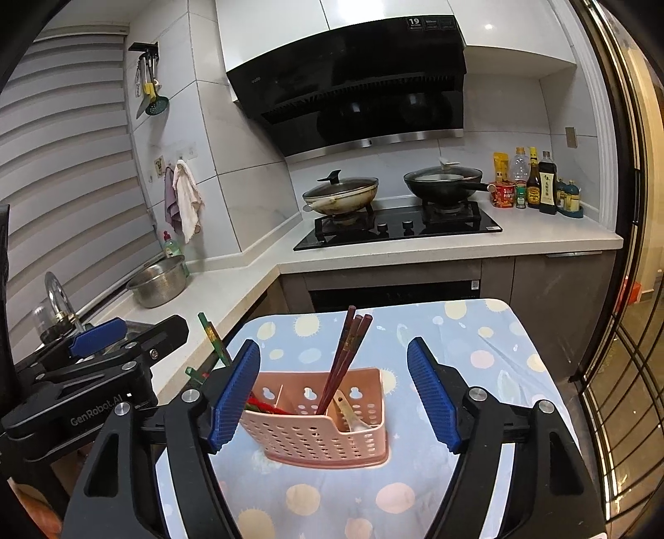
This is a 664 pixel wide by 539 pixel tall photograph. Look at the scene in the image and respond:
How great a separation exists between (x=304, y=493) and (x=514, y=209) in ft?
3.93

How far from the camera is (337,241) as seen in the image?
0.93 metres

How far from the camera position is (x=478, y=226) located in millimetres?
772

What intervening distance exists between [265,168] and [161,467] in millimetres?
1155

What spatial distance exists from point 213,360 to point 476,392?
612 millimetres

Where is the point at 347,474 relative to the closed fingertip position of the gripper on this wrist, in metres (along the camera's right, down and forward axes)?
(0.018, 0.230, 0.146)

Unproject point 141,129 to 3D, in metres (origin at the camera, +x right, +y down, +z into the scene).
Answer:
(-0.844, -0.658, 0.745)

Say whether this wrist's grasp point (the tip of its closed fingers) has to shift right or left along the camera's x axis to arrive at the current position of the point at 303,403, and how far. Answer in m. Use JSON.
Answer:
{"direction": "left", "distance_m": 0.042}

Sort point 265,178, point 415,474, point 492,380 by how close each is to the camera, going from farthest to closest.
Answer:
point 265,178 → point 492,380 → point 415,474

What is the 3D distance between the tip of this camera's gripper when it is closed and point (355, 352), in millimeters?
118

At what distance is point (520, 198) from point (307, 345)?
3.501 feet

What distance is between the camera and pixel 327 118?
38.55 inches

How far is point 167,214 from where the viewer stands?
0.83m

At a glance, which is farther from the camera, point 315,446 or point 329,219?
point 329,219

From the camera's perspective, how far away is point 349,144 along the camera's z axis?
1.09m

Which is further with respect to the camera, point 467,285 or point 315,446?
point 467,285

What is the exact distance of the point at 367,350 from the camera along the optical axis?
0.49 meters

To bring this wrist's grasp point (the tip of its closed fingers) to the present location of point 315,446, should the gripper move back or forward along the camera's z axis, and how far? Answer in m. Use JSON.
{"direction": "forward", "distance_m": 0.132}

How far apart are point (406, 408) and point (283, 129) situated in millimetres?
1182

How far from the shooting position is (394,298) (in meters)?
0.83

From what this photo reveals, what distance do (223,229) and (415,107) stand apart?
0.93 m

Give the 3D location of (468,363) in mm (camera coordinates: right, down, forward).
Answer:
(240, 152, 396)

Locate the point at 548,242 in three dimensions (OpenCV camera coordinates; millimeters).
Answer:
(661, -112, 582)

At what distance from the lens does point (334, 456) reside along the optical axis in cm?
27.3

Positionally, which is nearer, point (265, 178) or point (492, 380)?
point (492, 380)

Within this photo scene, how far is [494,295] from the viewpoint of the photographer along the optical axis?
732mm

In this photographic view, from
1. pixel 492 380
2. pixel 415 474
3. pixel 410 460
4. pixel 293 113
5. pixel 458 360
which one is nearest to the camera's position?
pixel 415 474
